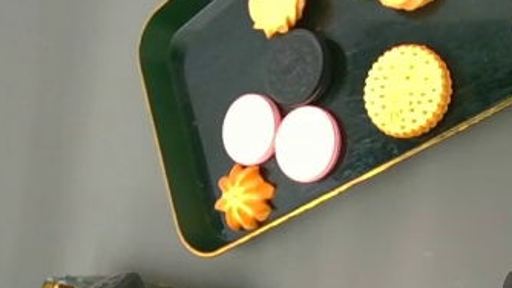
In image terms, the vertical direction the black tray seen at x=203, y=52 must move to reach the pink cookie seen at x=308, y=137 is down.
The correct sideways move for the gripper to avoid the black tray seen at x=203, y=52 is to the right.
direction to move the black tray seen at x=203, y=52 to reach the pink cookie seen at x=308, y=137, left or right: right
